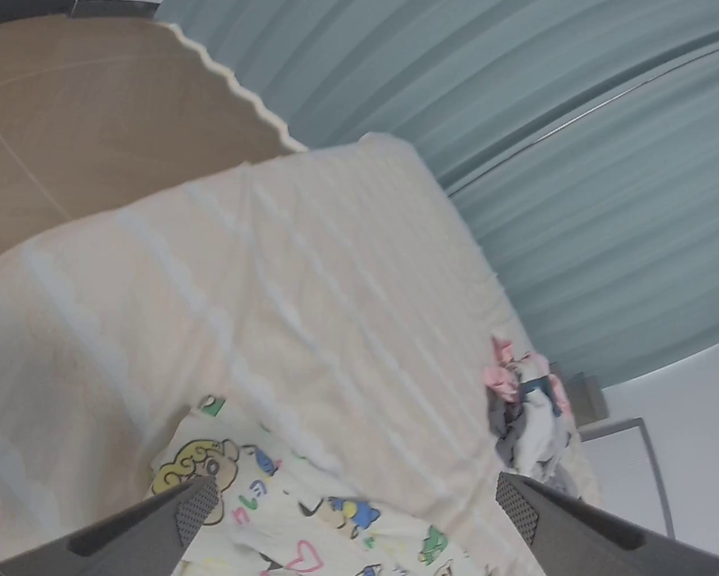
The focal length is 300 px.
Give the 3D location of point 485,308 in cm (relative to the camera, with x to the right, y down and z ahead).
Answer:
(35.6, 5.0, 80.8)

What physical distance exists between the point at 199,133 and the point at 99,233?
0.98m

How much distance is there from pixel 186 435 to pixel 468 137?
1.32 metres

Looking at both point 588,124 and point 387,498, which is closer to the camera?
point 387,498

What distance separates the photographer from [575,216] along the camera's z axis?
1.16 meters

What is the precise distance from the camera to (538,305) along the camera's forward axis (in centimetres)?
144.2

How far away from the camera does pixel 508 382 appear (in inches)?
22.68

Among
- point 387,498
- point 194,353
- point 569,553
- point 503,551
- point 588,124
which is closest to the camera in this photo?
point 569,553

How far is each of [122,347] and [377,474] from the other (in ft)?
0.76

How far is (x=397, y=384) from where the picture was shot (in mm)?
329

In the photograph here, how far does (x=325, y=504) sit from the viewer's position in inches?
6.13

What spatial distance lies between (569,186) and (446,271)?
2.972 ft

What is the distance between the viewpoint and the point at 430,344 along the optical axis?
43.8 cm

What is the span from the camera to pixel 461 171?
1.20 m

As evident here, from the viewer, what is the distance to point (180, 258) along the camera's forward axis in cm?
20.4

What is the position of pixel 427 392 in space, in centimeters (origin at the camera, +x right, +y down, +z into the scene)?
(8.9, 13.5, 36.8)

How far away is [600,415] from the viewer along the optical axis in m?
1.46

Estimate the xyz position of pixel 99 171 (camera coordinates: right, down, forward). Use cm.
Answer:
(-64.4, -31.9, 58.7)

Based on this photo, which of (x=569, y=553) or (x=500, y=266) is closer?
(x=569, y=553)

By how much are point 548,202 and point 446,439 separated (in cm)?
122.4

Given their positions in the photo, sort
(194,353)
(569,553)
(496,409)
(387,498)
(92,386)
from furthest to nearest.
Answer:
(496,409), (387,498), (194,353), (92,386), (569,553)

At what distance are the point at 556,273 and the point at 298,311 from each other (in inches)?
58.00

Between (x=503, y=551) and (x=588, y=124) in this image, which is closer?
(x=503, y=551)
